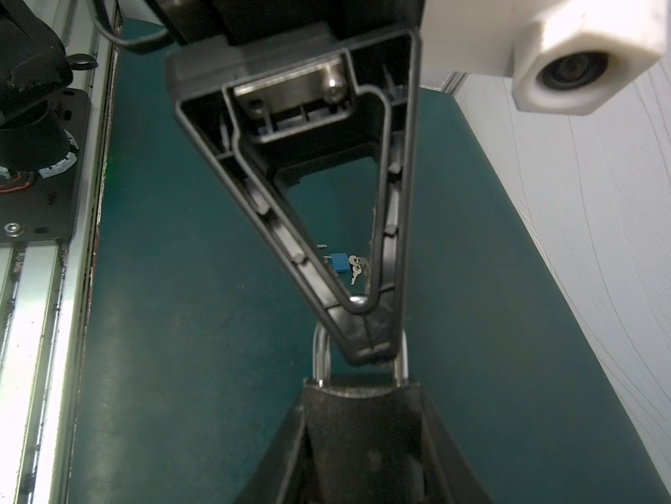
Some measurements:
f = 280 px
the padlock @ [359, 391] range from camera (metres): 0.074
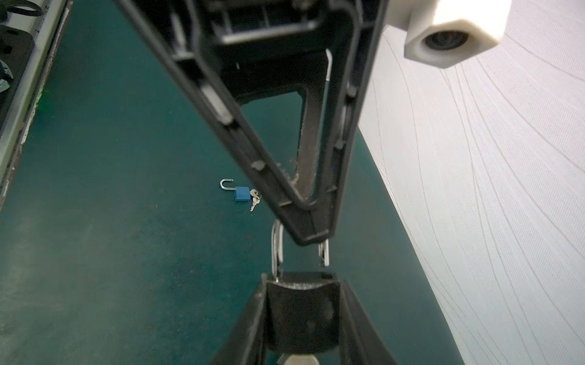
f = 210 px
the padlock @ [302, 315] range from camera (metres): 0.084
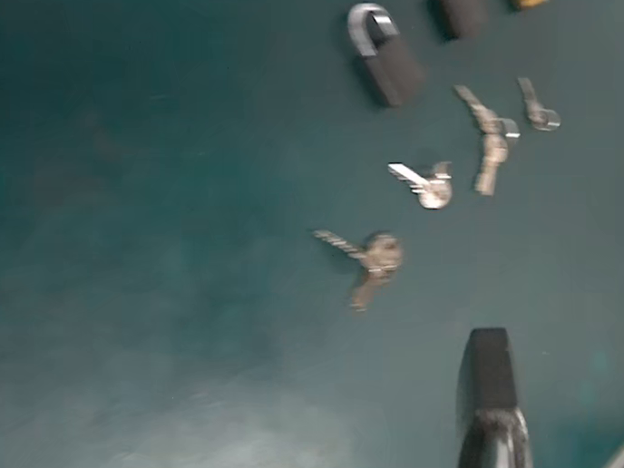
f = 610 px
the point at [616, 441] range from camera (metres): 0.440
